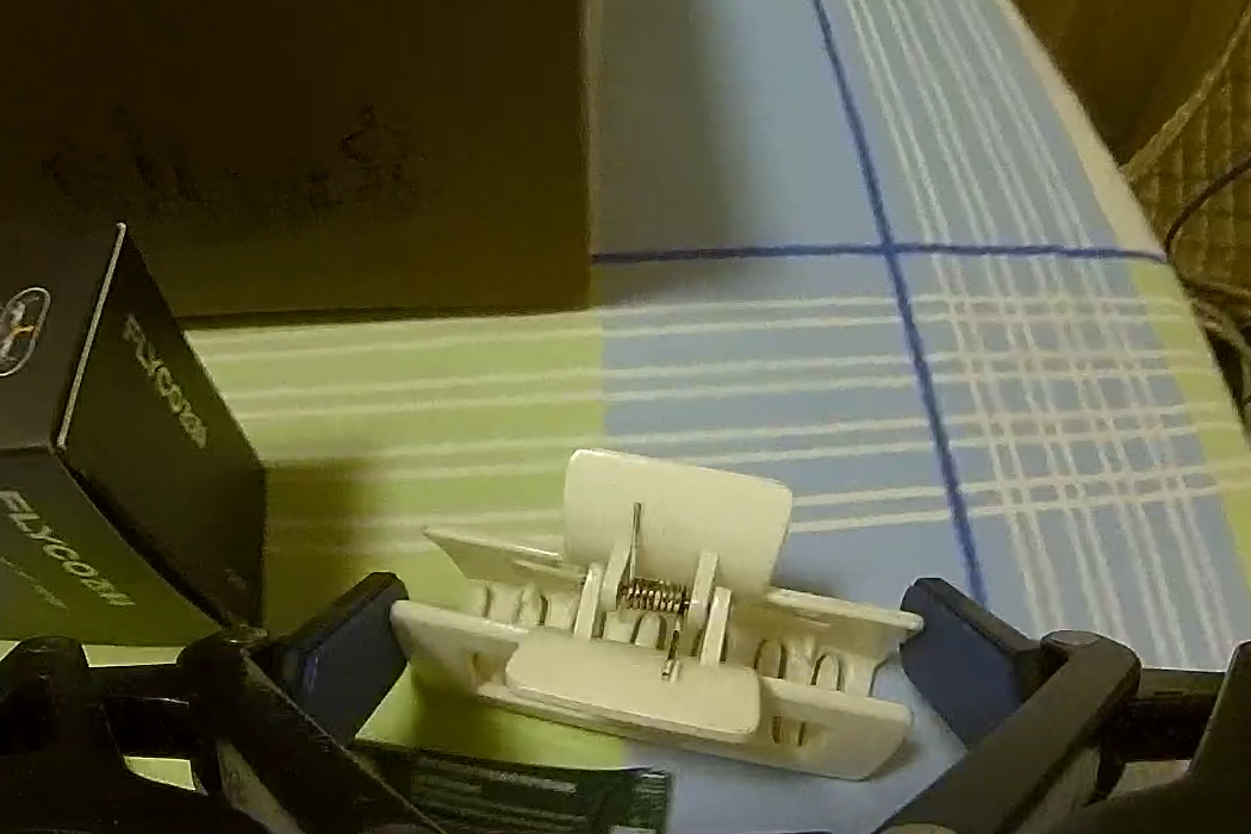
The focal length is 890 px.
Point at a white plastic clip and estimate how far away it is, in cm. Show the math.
Location: (655, 624)
Endpoints: (449, 557), (895, 648)
Apparent span = sqrt((895 - 449)**2 + (648 - 557)**2) = 455 px
Actual span ~ 7.0 cm
Depth = focal length * actual span / apparent span = 890 * 7.0 / 455 = 13.7 cm
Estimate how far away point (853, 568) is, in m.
0.178
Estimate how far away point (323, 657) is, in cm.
10.5
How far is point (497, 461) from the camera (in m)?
0.190
